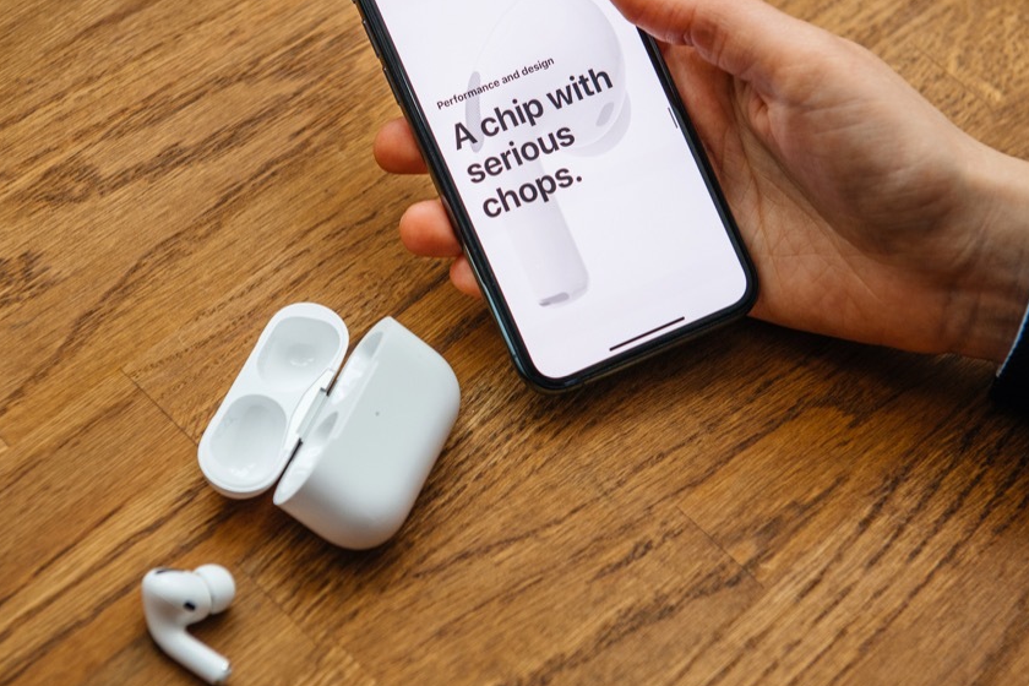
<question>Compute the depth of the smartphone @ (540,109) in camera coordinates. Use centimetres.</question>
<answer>49.1 cm</answer>
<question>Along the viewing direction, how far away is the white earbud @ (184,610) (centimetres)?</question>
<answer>43.8 cm</answer>
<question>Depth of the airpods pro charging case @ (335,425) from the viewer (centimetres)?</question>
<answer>44.6 cm</answer>
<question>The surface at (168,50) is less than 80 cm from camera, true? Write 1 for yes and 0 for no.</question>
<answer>1</answer>
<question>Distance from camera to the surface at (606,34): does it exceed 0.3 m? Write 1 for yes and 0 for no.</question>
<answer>1</answer>
